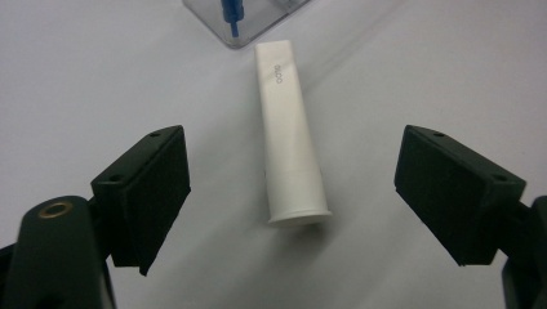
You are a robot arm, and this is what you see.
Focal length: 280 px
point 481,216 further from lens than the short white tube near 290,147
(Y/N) N
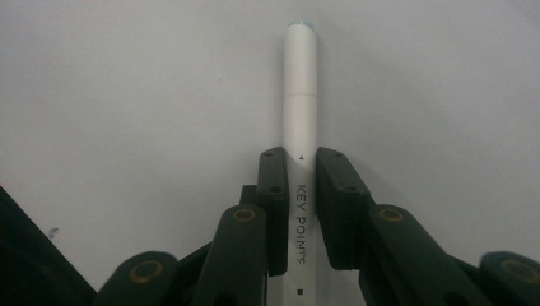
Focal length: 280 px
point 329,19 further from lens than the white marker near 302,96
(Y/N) Y
